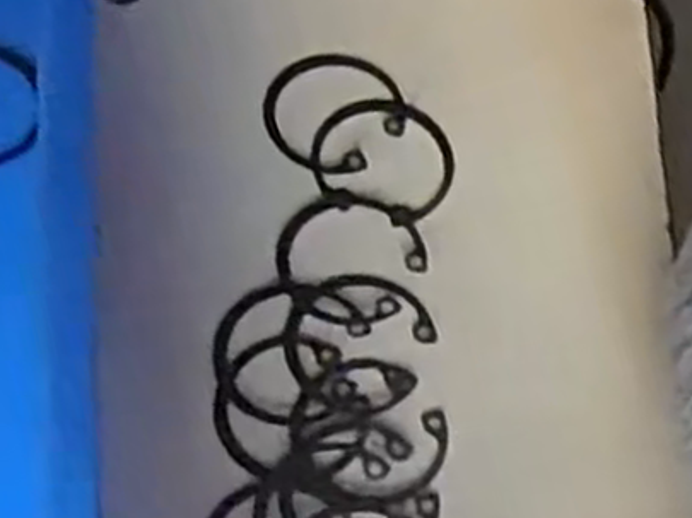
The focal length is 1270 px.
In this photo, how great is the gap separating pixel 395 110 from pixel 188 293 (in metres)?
0.072

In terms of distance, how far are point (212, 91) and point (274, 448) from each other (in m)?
0.095

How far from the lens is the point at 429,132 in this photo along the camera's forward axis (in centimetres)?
32.8

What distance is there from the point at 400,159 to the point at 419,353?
0.175 feet

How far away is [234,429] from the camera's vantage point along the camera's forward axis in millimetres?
288

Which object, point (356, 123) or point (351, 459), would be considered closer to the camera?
point (351, 459)

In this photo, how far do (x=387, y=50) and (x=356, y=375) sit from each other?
3.73 inches

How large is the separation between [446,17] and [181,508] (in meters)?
0.153

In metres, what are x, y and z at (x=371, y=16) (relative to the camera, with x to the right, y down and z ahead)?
(0.007, -0.064, 0.343)

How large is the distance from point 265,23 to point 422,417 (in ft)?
0.361

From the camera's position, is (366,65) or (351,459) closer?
(351,459)

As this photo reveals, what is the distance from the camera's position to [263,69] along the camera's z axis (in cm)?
33.1

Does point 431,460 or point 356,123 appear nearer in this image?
point 431,460

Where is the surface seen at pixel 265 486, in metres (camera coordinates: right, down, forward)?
(-0.018, 0.051, 0.283)

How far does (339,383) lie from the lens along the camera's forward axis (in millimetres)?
296

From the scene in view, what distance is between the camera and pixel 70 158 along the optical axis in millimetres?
315

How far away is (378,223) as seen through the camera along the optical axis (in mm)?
318

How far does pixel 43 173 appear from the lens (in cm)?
31.3

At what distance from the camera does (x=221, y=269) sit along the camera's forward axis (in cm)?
31.3

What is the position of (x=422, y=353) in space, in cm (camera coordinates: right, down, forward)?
(1.8, 2.2, 30.1)

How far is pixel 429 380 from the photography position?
29.9 cm
